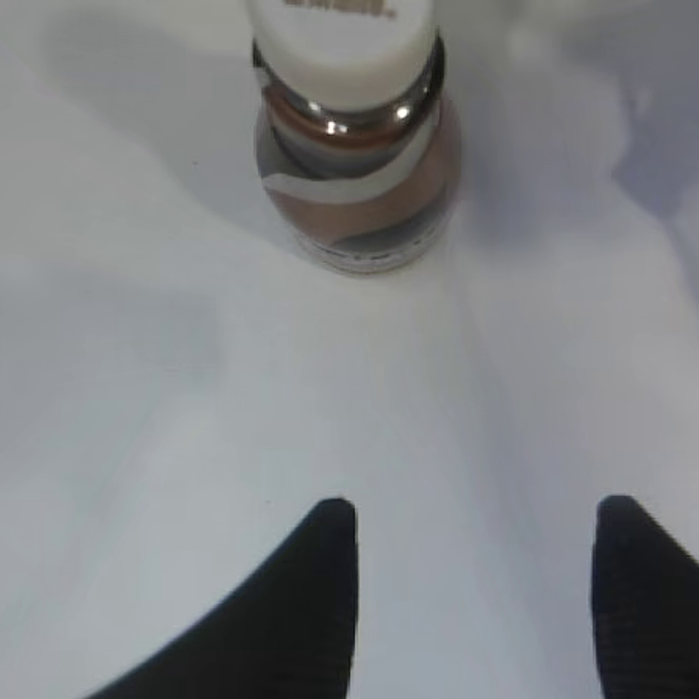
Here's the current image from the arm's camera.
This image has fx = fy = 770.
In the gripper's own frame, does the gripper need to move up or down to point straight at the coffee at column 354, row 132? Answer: up
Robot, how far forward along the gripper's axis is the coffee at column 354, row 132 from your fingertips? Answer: 58 mm
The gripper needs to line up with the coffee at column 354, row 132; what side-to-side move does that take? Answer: 24 mm to the left
